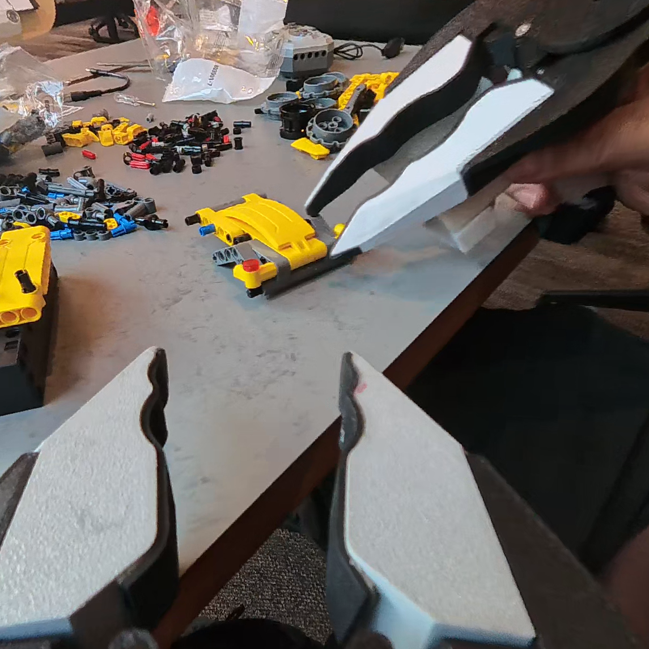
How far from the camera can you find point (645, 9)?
195 millimetres

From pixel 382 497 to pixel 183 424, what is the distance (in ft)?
0.350

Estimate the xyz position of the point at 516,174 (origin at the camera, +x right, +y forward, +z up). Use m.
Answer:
(0.081, 0.231, 0.062)

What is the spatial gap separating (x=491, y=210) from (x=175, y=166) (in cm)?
23.5

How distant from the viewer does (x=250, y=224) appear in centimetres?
25.2

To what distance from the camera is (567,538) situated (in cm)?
23.8

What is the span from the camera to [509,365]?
1.048ft

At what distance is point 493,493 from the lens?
8.4 centimetres

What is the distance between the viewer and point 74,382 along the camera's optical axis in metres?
0.180

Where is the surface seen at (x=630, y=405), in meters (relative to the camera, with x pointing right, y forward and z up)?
(0.175, 0.293, -0.052)

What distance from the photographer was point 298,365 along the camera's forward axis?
0.193 metres

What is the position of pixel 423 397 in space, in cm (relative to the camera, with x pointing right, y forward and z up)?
(6.2, 30.9, -5.1)

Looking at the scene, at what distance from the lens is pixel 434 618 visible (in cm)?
6.0

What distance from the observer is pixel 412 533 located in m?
0.074
